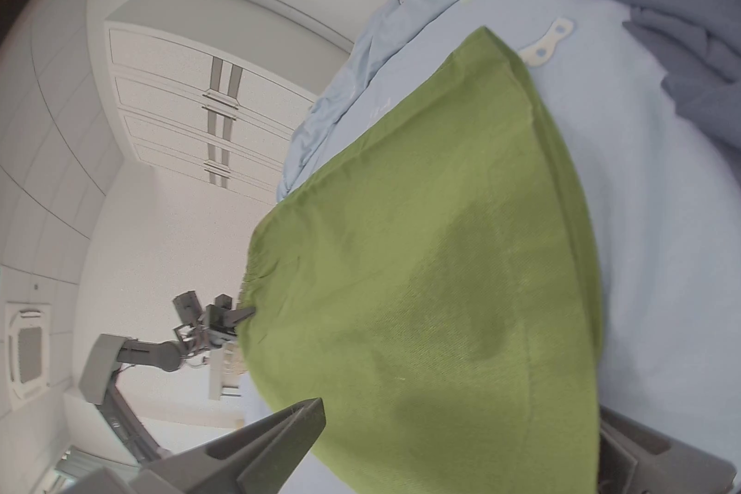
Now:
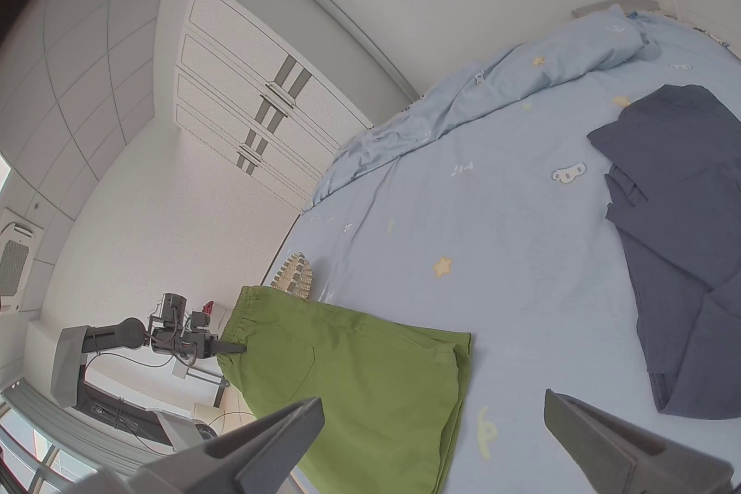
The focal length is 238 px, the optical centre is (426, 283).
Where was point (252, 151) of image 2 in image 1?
[218, 164]
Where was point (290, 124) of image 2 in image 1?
[242, 125]
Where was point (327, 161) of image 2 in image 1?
[291, 152]
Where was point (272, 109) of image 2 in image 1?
[219, 116]
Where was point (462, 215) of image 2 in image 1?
hidden
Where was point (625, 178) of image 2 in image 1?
[676, 21]
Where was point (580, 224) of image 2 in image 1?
[600, 141]
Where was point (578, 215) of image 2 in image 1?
[587, 118]
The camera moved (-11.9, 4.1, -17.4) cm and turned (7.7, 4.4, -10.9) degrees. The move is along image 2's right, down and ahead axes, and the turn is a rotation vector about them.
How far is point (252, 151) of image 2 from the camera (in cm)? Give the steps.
In image 1: (218, 164)
Lens distortion: too large to triangulate
Depth ≈ 163.1 cm
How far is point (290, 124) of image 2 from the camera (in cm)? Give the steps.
In image 1: (242, 125)
Lens distortion: too large to triangulate
Depth ≈ 133.1 cm
